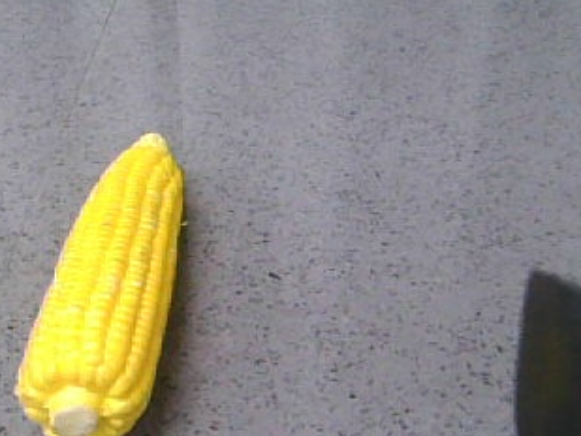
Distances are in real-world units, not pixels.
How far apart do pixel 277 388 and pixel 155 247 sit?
7.4 centimetres

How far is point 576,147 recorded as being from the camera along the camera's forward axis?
0.519m

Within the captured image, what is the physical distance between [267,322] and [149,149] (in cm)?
10.2

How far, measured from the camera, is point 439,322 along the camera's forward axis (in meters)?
0.406

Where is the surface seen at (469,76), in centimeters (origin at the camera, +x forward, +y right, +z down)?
(58.2, 11.1, -8.9)

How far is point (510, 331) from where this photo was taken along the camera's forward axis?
1.325 ft

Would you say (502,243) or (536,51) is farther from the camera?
(536,51)

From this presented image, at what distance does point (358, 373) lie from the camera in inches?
15.01

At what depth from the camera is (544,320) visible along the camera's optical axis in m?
0.113

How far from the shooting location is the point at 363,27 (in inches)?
25.09

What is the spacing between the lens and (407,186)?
19.12 inches

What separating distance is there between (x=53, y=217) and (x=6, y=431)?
0.132 metres

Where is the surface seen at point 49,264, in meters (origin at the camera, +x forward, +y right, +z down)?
(0.428, -0.112, 0.022)

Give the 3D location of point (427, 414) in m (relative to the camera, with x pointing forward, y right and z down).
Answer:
(0.366, 0.051, 0.073)

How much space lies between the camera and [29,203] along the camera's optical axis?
1.523 feet

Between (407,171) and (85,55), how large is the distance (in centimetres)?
23.5

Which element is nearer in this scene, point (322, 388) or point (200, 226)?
point (322, 388)

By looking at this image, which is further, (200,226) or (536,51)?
(536,51)

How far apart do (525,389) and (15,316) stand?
31.5 cm

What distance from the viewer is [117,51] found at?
23.69 inches

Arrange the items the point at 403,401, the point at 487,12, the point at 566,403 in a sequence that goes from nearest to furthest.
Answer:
the point at 566,403, the point at 403,401, the point at 487,12

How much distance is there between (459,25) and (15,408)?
415mm

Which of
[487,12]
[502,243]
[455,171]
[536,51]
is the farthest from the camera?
[487,12]
